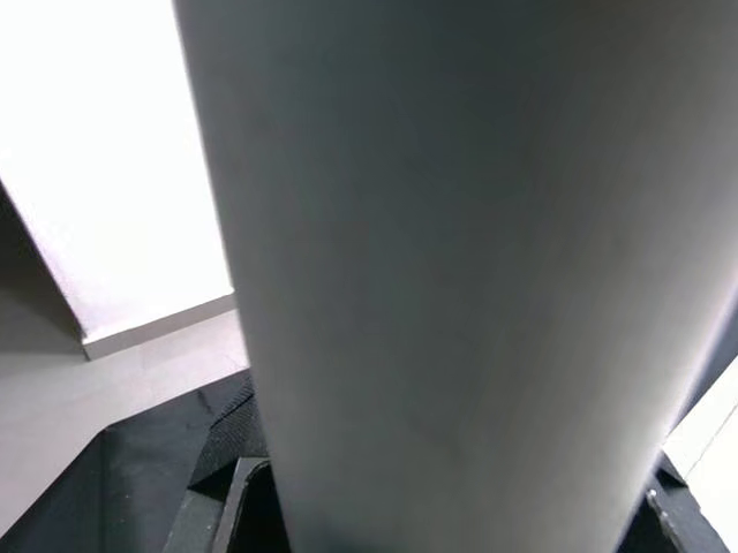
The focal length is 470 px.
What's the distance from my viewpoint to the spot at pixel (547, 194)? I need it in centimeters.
4.8
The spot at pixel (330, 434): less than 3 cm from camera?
Nope.
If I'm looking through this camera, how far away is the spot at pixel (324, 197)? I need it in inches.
1.8
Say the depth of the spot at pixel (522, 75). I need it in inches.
1.8
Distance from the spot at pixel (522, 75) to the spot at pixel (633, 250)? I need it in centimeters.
2.1
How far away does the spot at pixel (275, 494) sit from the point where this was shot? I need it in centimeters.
6.9
